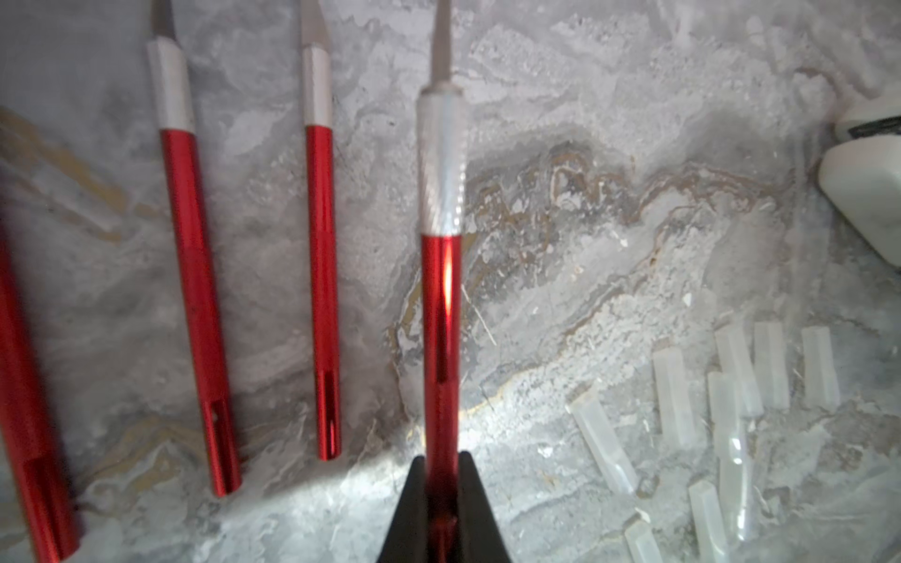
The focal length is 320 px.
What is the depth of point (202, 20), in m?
0.09
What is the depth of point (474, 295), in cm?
11.5
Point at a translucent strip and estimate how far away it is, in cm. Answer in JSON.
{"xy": [677, 419], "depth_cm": 15.1}
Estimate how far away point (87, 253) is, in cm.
8.3
